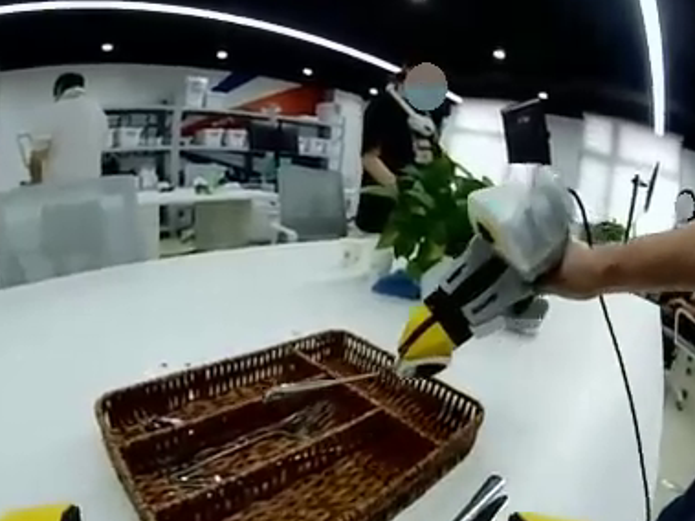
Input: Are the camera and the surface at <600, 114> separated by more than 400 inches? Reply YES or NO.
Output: NO
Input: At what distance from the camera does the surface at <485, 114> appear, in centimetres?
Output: Around 490.9 centimetres
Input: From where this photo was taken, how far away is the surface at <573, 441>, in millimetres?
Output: Around 411 millimetres
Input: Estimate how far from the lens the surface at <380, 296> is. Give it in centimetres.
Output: Around 86.9 centimetres
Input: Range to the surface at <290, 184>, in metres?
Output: Around 2.213 metres
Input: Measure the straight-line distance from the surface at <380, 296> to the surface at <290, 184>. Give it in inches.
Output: Around 58.9 inches
